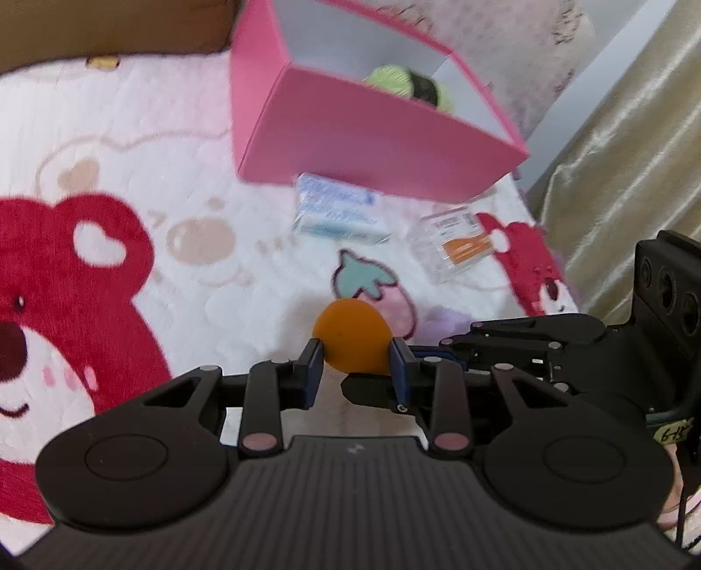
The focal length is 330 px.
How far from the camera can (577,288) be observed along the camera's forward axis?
0.72 metres

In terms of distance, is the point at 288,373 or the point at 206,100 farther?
the point at 206,100

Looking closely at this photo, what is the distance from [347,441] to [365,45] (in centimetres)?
42.2

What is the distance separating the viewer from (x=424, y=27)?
34.3 cm

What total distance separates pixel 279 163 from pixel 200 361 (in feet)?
0.49

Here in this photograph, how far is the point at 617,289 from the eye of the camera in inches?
24.24

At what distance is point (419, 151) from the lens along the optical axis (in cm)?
26.0

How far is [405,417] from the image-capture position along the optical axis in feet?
0.70

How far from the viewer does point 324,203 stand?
0.24 meters

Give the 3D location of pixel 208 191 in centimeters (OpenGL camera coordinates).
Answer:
(-10.7, 5.8, -21.9)

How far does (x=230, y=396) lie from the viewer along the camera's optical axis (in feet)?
0.30

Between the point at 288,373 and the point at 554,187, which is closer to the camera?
the point at 288,373

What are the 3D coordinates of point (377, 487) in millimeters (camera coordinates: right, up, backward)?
(4, -38, -48)

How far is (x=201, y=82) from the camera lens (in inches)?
10.21

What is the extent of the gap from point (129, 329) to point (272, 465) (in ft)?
0.49

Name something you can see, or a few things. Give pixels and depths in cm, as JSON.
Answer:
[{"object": "orange teardrop-shaped sponge", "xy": [353, 341], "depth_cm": 15.4}, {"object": "orange label", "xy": [459, 248], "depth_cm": 29.1}, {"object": "pink box", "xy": [351, 132], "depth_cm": 21.7}, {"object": "curtain", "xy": [621, 176], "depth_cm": 56.2}]

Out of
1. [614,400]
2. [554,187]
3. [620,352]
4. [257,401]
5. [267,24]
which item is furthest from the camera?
[554,187]

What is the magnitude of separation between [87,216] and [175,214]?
0.215 feet
